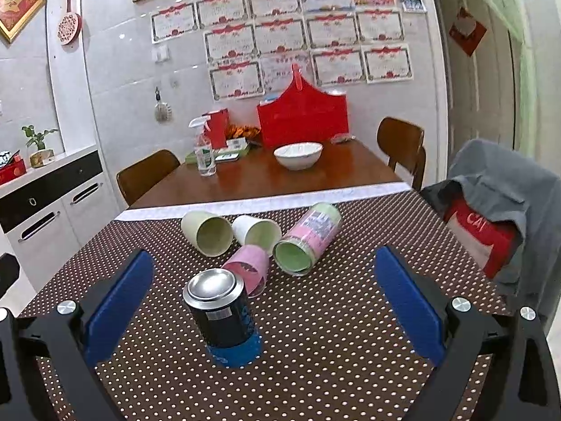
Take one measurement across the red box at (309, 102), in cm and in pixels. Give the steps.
Real size ≈ 41.5 cm
Edge pixels: (257, 109), (345, 98)
Apparent size = sqrt((345 - 257)^2 + (109 - 98)^2) = 89 px
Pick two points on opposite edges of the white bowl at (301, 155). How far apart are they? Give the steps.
Real size ≈ 15.1 cm
Edge pixels: (276, 158), (320, 154)
Apparent size = sqrt((320 - 276)^2 + (158 - 154)^2) = 44 px
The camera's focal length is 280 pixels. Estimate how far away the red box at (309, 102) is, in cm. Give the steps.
Depth = focal length * real size / apparent size = 280 * 41.5 / 89 = 130.6 cm
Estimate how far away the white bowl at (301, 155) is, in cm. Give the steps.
Depth = focal length * real size / apparent size = 280 * 15.1 / 44 = 96.1 cm
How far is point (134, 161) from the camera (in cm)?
163.3
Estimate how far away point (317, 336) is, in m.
0.298
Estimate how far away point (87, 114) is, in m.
1.545
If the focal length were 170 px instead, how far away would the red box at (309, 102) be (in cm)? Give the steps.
Depth = focal length * real size / apparent size = 170 * 41.5 / 89 = 79.3 cm
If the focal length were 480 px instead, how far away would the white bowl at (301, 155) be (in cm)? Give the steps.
Depth = focal length * real size / apparent size = 480 * 15.1 / 44 = 164.7 cm
